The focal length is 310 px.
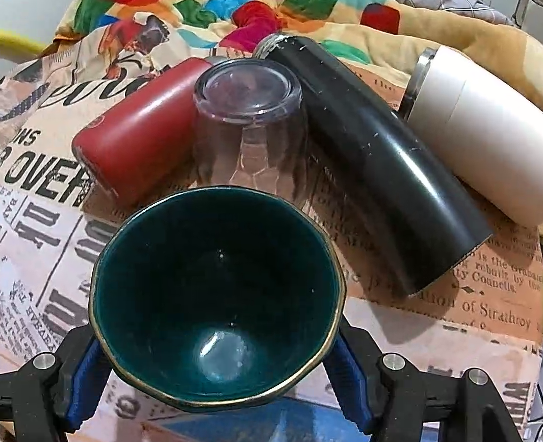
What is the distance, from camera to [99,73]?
435 millimetres

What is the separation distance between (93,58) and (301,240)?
564mm

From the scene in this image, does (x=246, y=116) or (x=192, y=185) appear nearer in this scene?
(x=246, y=116)

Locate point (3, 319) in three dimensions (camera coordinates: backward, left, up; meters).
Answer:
(-0.153, 0.183, -0.071)

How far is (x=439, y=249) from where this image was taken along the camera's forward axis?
0.131 metres

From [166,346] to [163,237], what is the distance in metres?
0.044

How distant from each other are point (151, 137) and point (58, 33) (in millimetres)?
769

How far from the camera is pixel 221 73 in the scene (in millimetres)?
150

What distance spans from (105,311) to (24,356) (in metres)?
0.138

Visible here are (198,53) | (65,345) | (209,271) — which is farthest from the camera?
(198,53)

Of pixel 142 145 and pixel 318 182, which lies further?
pixel 318 182

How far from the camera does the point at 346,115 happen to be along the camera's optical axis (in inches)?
6.64

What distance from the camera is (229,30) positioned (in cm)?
55.2

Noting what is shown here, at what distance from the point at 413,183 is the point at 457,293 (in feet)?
0.290

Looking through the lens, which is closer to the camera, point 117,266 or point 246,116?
point 117,266

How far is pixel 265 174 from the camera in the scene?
16.0cm

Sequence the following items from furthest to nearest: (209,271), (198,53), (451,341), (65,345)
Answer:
(198,53) → (451,341) → (209,271) → (65,345)

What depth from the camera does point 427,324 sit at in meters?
0.166

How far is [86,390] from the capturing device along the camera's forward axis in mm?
66

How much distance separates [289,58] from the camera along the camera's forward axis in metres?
0.196

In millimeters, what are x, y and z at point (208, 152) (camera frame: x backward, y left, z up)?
(-155, 31, 35)

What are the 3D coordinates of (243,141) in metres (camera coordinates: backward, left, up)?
(-0.141, 0.012, 0.037)

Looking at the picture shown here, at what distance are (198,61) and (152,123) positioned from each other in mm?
60
